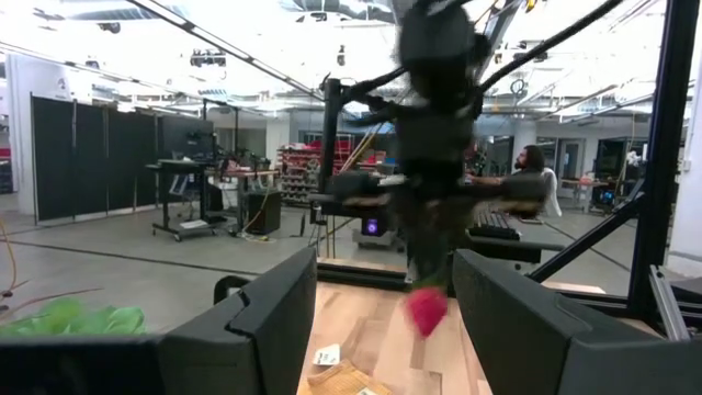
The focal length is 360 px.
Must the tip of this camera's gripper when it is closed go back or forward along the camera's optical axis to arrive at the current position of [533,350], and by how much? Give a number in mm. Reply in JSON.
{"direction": "back", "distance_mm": 43}

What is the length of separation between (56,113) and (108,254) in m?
2.054

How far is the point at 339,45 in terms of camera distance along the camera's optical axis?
190.95 inches

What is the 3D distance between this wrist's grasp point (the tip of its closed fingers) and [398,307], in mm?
596

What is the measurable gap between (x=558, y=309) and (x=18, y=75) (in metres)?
6.060

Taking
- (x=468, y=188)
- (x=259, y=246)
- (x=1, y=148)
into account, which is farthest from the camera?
(x=1, y=148)

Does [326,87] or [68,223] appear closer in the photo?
[326,87]

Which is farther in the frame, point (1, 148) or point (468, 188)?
point (1, 148)

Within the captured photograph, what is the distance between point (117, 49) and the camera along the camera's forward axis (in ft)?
16.368

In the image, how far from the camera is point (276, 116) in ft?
17.583

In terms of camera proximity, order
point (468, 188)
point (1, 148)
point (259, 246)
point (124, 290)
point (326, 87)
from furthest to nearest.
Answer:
1. point (1, 148)
2. point (259, 246)
3. point (124, 290)
4. point (326, 87)
5. point (468, 188)

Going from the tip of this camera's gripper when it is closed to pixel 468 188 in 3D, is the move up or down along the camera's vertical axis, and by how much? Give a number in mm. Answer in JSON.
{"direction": "up", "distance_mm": 29}

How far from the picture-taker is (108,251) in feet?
11.420

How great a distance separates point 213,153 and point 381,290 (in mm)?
4276

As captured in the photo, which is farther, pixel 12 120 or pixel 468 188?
pixel 12 120

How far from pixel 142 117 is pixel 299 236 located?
9.709 ft

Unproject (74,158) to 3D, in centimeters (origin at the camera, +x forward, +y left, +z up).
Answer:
(435.7, 347.5, 52.8)

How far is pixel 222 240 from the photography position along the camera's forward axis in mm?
3961

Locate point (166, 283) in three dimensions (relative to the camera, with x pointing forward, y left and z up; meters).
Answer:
(2.781, 1.482, -0.650)

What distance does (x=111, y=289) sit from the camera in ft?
8.754

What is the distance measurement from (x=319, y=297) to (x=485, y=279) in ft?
2.151

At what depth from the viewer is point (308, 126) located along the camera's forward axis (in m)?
5.300

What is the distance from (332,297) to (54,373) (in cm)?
69.6

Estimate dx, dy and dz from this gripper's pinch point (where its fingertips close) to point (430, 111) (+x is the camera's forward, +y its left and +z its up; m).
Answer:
(0.150, -0.046, 0.085)

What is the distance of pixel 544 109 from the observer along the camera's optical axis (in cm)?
481.1

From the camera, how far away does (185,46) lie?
5106 mm

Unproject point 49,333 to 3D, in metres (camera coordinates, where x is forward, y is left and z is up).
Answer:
(0.233, 0.202, -0.088)
